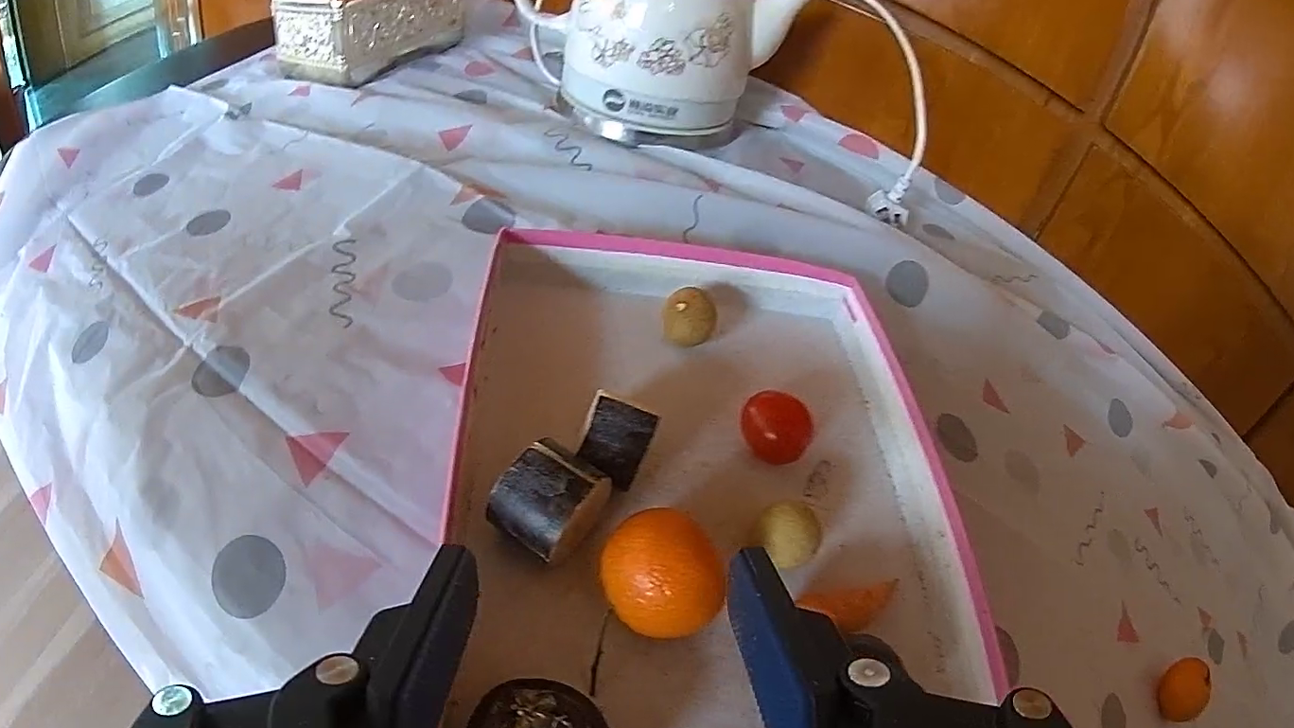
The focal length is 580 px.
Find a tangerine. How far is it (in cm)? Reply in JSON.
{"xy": [659, 562], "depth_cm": 16.3}
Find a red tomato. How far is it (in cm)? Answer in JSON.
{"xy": [775, 421], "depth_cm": 22.4}
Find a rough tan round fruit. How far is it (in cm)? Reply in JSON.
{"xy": [690, 314], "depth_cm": 25.8}
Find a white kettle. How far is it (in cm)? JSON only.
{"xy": [664, 28], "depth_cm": 34.7}
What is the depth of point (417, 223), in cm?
31.0
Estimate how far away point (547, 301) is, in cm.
27.4
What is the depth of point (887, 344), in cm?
25.9
